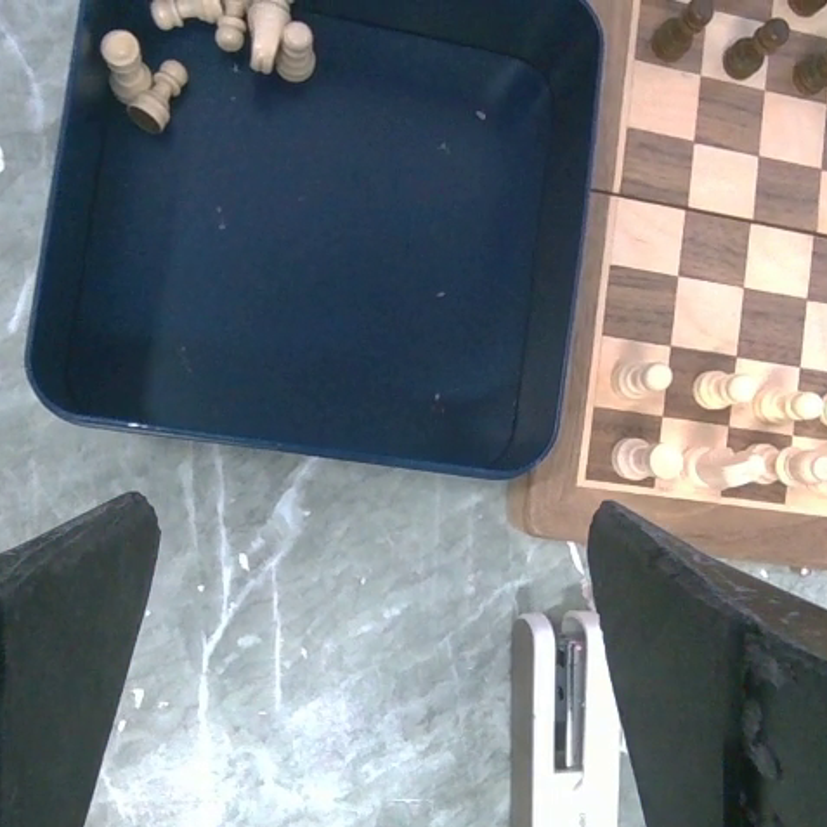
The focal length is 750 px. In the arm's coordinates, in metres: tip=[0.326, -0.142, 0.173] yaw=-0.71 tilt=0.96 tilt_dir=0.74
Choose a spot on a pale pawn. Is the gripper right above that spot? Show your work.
Pale pawn: at (638, 377)
Going straight down, the gripper lands at: (321, 485)
Gap right in the picture ≈ 0.120 m
Gap up in the picture ≈ 0.044 m
Picture right, in the arm's axes = (cos(yaw), sin(yaw)) = (cos(-0.71), sin(-0.71)) = (0.758, -0.652)
Picture up, in the arm's axes = (-sin(yaw), cos(yaw)) = (0.652, 0.758)
Move = gap right * picture right + gap up * picture up = 0.120 * (0.758, -0.652) + 0.044 * (0.652, 0.758) = (0.120, -0.045) m
Target = tip + move = (0.326, -0.142) + (0.120, -0.045) = (0.446, -0.187) m
Length of the move = sqrt(0.120^2 + (-0.045)^2) = 0.128 m
Lined up (within 0.02 m)? 0.128 >= 0.02, so no
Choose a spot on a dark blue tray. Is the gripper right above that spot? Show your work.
Dark blue tray: at (312, 252)
Going straight down, the gripper lands at: (321, 485)
Gap right in the picture ≈ -0.005 m
Gap up in the picture ≈ 0.097 m
Picture right, in the arm's axes = (cos(yaw), sin(yaw)) = (cos(-0.71), sin(-0.71)) = (0.758, -0.652)
Picture up, in the arm's axes = (-sin(yaw), cos(yaw)) = (0.652, 0.758)
Move = gap right * picture right + gap up * picture up = -0.005 * (0.758, -0.652) + 0.097 * (0.652, 0.758) = (0.059, 0.077) m
Target = tip + move = (0.326, -0.142) + (0.059, 0.077) = (0.385, -0.065) m
Length of the move = sqrt(0.059^2 + 0.077^2) = 0.097 m
Lined up (within 0.02 m)? 0.097 >= 0.02, so no
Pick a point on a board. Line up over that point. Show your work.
Board: at (746, 276)
Going straight down, the gripper lands at: (321, 485)
Gap right in the picture ≈ 0.178 m
Gap up in the picture ≈ 0.091 m
Picture right, in the arm's axes = (cos(yaw), sin(yaw)) = (cos(-0.71), sin(-0.71)) = (0.758, -0.652)
Picture up, in the arm's axes = (-sin(yaw), cos(yaw)) = (0.652, 0.758)
Move = gap right * picture right + gap up * picture up = 0.178 * (0.758, -0.652) + 0.091 * (0.652, 0.758) = (0.194, -0.047) m
Target = tip + move = (0.326, -0.142) + (0.194, -0.047) = (0.520, -0.189) m
Length of the move = sqrt(0.194^2 + (-0.047)^2) = 0.200 m
Lined up before moving (within 0.02 m)? 0.200 >= 0.02, so no
